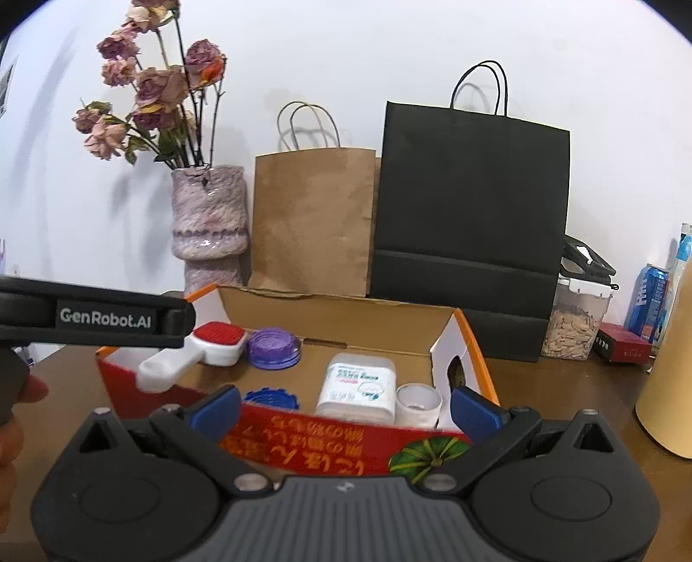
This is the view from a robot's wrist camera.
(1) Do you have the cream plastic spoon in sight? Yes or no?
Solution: No.
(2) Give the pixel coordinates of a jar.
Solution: (575, 318)
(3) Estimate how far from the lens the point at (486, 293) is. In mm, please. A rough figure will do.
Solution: 385 millimeters.
